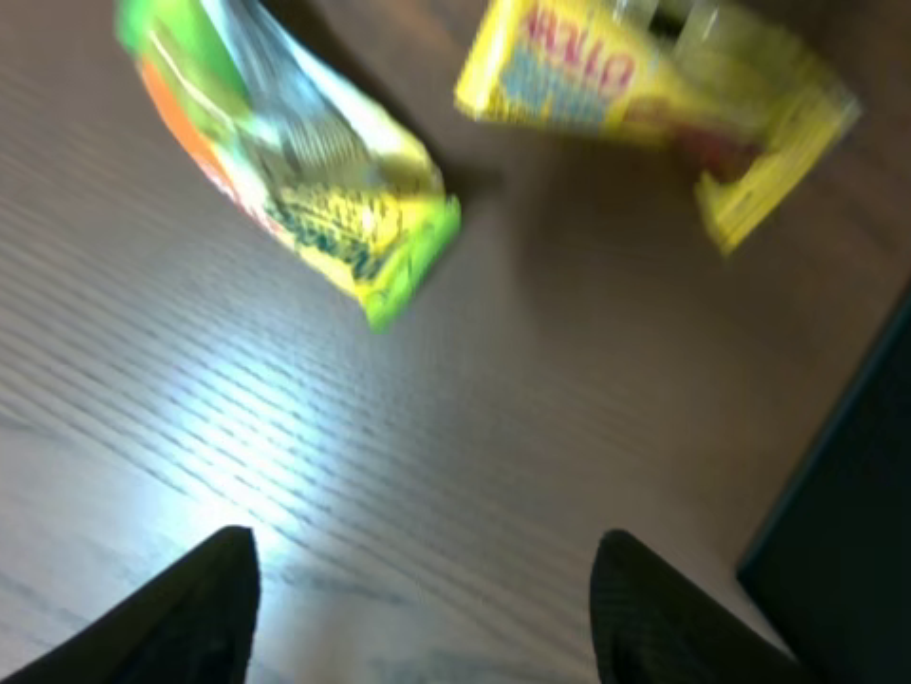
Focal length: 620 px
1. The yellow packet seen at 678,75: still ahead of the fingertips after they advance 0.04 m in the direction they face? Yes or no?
yes
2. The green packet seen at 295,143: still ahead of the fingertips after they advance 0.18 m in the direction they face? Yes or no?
no
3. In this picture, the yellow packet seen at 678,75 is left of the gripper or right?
right
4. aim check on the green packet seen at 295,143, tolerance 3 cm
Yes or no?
no
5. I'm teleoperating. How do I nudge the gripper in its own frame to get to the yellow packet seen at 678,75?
0.067 m right, 0.065 m up, 0.102 m forward
